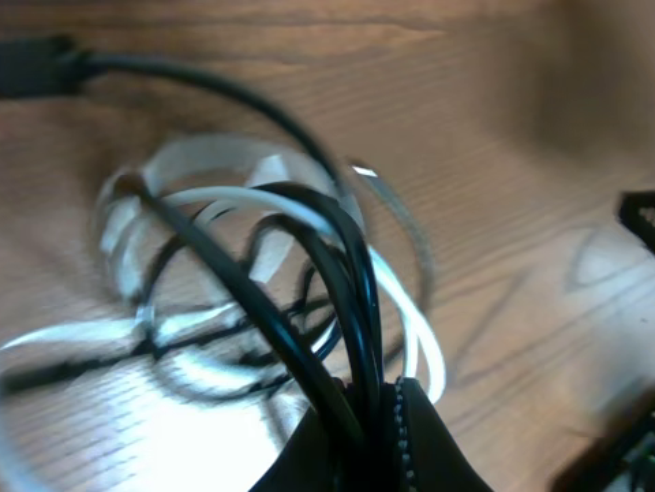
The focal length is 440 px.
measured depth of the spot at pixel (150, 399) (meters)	0.234
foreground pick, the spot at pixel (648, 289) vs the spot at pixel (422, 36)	spot at pixel (422, 36)
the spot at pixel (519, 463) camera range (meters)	0.346
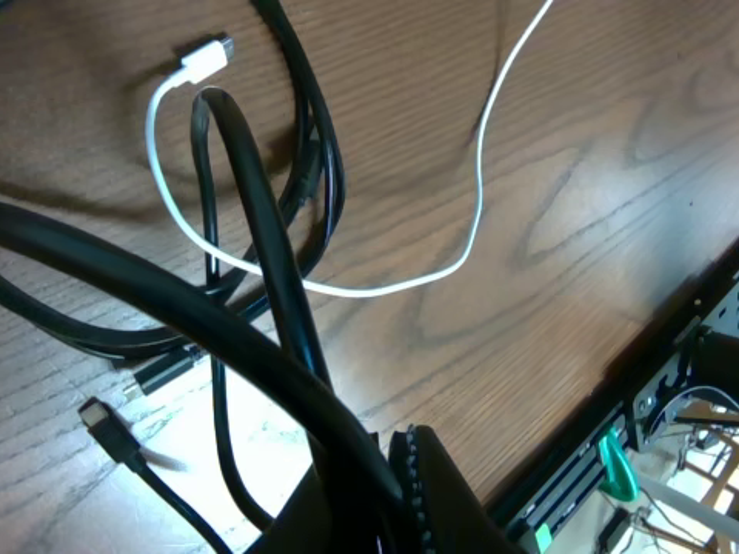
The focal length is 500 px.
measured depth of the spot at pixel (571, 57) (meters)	0.319
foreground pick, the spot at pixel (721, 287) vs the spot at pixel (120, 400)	spot at pixel (120, 400)
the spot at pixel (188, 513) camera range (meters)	0.227
